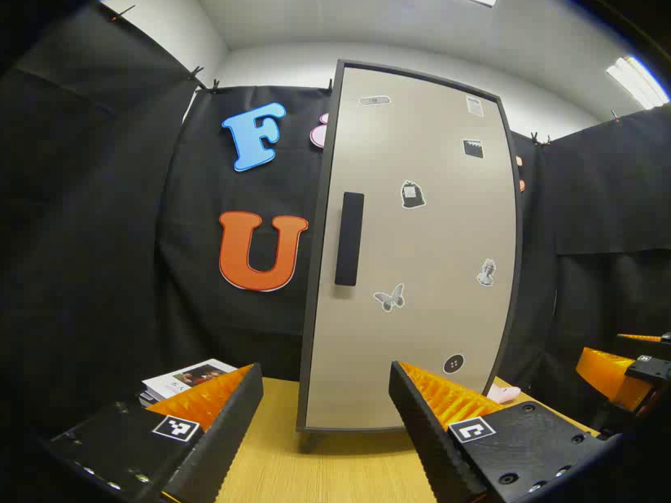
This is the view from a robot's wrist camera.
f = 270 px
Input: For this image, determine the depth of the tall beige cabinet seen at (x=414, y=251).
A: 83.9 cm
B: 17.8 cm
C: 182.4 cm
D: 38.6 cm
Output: D
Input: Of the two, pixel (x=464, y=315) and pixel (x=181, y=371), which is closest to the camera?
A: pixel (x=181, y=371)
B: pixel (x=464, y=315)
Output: B
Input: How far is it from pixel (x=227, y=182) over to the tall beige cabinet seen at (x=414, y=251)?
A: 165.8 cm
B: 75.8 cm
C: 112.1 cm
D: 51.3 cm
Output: B
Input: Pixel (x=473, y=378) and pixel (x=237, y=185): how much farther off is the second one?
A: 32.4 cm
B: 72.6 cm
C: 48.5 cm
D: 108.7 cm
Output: C
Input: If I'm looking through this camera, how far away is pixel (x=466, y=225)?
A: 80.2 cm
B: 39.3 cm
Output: B
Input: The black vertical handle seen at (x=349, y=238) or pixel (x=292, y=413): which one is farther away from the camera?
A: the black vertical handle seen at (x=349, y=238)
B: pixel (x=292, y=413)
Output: B
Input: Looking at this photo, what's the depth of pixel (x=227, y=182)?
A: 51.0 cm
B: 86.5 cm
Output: B
